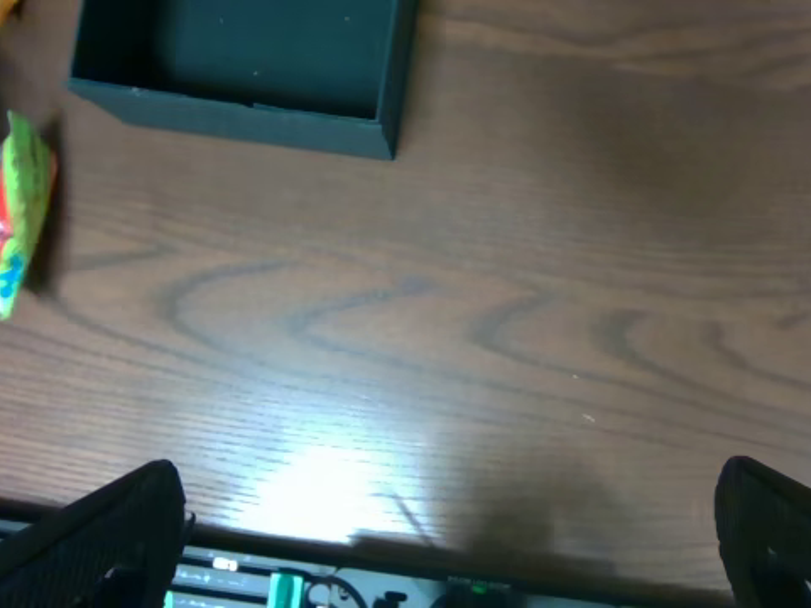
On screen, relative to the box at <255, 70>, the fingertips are lower.
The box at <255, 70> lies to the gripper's left.
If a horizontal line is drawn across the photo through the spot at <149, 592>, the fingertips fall above it.
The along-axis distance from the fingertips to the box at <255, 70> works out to 14.8 in.
